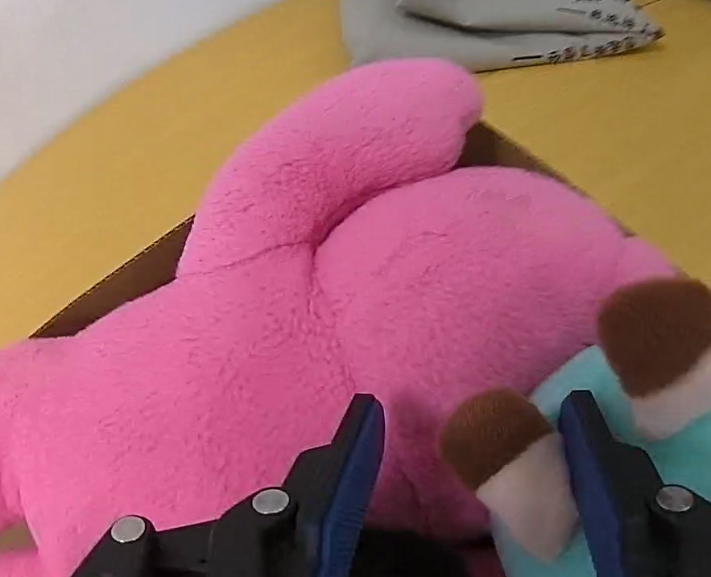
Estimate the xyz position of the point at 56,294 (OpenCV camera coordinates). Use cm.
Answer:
(-25.0, 0.7, 35.8)

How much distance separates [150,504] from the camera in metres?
0.137

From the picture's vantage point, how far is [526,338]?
12.8 cm

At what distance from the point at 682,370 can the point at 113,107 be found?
0.621 meters

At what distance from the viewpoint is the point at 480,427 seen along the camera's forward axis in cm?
10.0

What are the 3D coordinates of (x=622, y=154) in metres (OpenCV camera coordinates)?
(0.180, -0.094, 0.298)

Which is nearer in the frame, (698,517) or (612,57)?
(698,517)

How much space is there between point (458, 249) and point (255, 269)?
0.219 ft

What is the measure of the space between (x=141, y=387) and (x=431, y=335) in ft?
0.313

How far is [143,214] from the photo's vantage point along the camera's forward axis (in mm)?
382

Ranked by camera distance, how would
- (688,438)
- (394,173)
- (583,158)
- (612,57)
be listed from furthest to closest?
(612,57) → (583,158) → (394,173) → (688,438)

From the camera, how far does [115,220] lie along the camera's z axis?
1.277 ft

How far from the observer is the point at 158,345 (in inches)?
6.14

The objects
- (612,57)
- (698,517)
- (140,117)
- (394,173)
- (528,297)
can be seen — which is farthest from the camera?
(140,117)

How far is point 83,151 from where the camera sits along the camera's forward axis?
48.5 centimetres

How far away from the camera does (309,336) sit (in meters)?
0.147

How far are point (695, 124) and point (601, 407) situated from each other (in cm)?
32.0

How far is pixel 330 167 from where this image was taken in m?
0.171

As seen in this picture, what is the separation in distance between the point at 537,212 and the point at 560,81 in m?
0.287

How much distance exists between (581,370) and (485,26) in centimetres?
37.1

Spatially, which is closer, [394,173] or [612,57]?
[394,173]

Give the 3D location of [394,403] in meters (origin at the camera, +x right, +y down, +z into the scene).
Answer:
(0.010, 0.032, 0.135)

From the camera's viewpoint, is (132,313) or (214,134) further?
(214,134)
